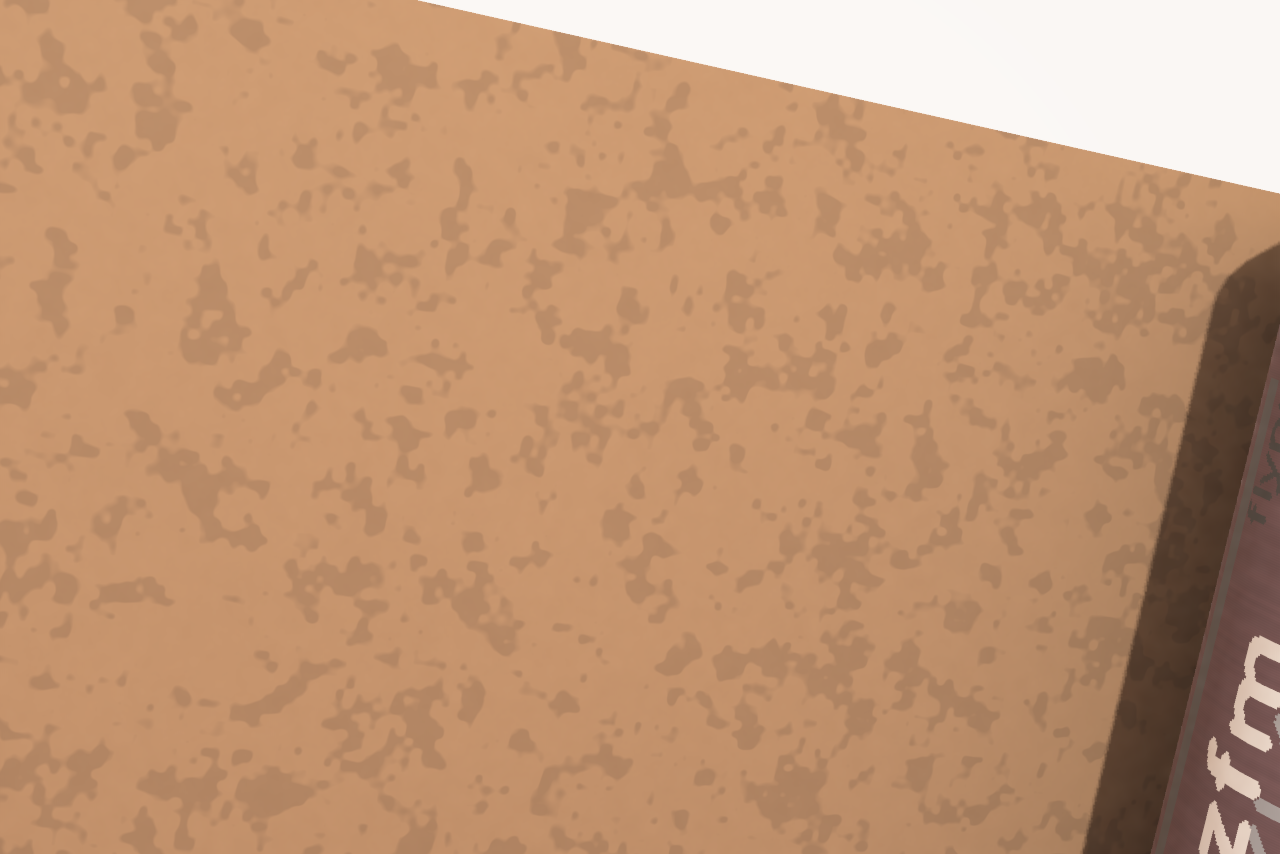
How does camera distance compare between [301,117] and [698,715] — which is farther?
[698,715]

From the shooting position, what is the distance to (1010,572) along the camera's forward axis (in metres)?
0.235

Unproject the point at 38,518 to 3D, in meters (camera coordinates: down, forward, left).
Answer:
(0.009, 0.199, 0.061)

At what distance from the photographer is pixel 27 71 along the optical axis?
0.191 metres

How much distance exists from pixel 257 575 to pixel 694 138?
0.066 meters

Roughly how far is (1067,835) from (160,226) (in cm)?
13.2

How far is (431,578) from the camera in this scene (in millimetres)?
213

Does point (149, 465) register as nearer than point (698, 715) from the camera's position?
Yes

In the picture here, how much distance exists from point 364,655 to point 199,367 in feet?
0.118

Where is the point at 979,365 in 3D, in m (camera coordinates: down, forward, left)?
(-0.007, 0.229, -0.039)

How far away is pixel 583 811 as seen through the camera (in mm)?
224

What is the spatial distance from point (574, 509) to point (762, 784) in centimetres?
4.1

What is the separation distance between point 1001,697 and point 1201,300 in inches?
2.09

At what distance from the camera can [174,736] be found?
0.208m

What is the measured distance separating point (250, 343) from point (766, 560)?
0.208 feet

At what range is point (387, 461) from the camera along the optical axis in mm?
209

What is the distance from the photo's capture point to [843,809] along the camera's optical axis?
0.234 metres

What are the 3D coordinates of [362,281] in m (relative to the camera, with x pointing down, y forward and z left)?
(-0.015, 0.205, 0.029)

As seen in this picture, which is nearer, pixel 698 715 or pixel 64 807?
pixel 64 807

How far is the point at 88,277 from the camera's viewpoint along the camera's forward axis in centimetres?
19.7

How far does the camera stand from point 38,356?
0.196 m
